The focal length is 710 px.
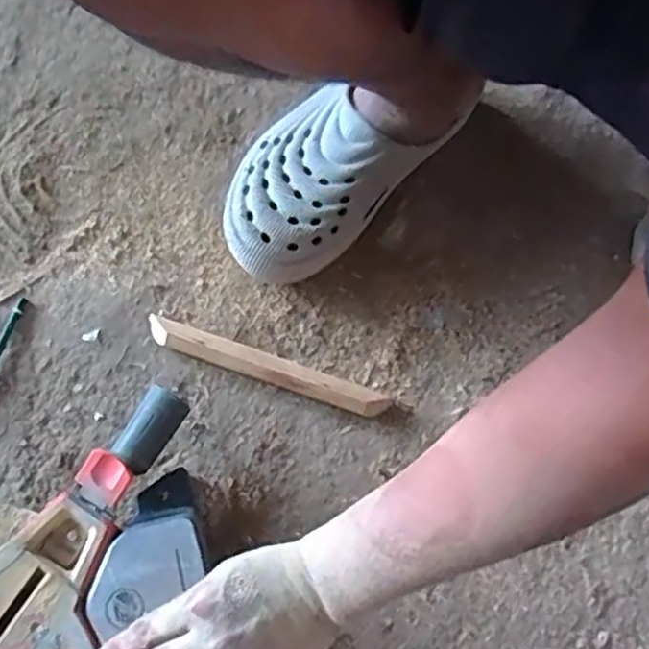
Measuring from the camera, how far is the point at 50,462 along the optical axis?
591mm

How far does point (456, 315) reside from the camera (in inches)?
26.32

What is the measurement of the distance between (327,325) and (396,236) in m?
0.108

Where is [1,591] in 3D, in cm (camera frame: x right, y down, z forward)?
(-23.5, 19.4, 48.0)

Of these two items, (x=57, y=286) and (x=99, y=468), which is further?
(x=57, y=286)

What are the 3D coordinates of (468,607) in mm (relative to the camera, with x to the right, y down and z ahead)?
(117, 238, 588)

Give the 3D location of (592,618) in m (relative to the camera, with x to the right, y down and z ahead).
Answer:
(0.221, 0.248, 0.597)

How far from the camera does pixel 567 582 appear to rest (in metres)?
0.605

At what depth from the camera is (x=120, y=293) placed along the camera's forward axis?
0.638 m

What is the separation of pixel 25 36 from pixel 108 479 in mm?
463

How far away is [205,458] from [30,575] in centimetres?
17.3

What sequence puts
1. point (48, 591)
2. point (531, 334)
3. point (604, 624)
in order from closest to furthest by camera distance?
point (48, 591)
point (604, 624)
point (531, 334)

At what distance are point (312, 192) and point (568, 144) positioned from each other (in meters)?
0.291

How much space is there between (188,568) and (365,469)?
0.590 ft

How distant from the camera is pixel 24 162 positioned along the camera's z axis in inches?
26.09

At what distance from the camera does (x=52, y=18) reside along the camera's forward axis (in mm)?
709

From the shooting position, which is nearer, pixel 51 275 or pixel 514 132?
pixel 51 275

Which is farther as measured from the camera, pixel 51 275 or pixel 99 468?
pixel 51 275

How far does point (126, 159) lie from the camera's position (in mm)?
677

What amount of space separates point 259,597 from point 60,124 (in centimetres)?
49.1

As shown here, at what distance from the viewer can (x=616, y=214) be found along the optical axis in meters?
0.713

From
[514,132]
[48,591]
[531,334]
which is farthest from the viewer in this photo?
[514,132]

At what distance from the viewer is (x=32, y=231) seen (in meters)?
0.649
